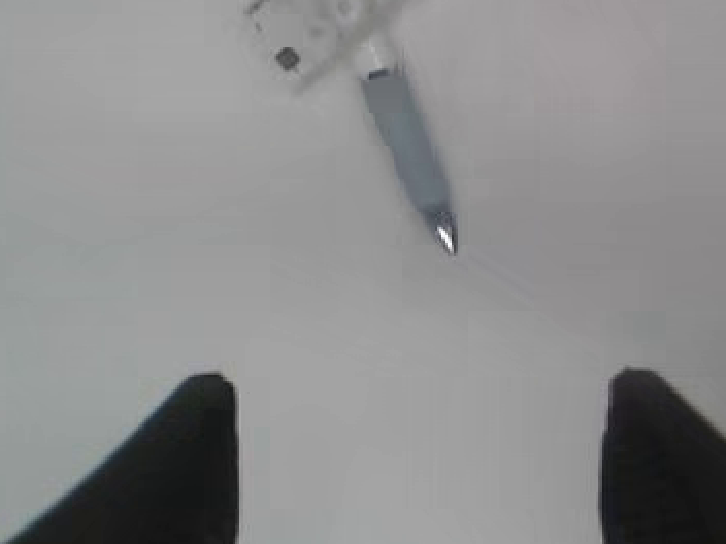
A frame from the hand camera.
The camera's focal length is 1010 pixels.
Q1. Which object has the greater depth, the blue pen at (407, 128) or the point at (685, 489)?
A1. blue pen at (407, 128)

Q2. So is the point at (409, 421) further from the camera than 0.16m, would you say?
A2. yes

